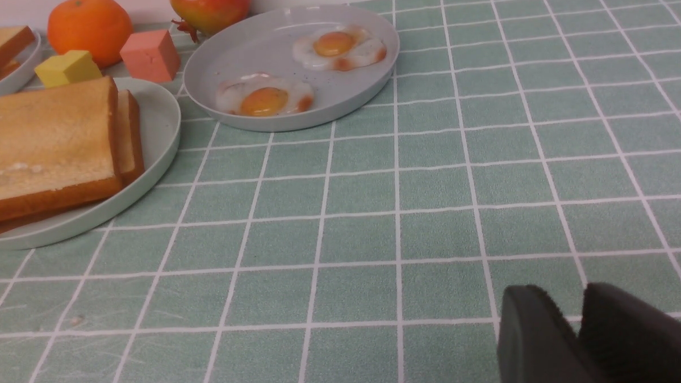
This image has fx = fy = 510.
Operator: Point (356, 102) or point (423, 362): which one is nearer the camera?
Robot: Point (423, 362)
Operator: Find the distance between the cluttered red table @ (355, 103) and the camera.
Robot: This image doesn't seem to have a cluttered red table in it.
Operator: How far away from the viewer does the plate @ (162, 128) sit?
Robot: 0.420 m
